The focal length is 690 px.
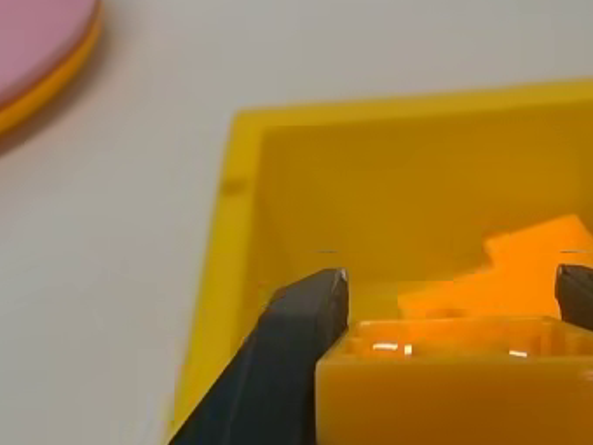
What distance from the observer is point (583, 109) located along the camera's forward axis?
203 mm

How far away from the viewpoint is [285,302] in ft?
0.282

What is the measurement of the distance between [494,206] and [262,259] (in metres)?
0.080

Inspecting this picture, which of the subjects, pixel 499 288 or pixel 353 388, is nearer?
pixel 353 388

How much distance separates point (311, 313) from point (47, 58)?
1.147ft

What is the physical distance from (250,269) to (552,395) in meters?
0.138

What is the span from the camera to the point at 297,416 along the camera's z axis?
2.54 inches

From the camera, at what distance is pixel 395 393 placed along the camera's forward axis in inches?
2.47

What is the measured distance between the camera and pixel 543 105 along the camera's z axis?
204mm

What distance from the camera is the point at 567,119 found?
0.673 ft

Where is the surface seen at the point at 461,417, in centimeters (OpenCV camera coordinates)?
(1.5, 1.8, 6.1)

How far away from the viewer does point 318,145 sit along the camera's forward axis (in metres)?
0.221

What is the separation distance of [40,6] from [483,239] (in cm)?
34.2

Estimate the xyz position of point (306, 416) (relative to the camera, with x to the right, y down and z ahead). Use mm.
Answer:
(1, 18, 65)

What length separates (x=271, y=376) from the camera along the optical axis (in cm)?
7.1

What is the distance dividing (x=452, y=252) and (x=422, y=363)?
0.181 m

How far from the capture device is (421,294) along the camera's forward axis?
0.748 feet

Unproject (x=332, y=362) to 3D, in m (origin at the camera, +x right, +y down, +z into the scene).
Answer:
(0.003, 0.013, 0.065)

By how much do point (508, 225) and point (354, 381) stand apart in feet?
0.586
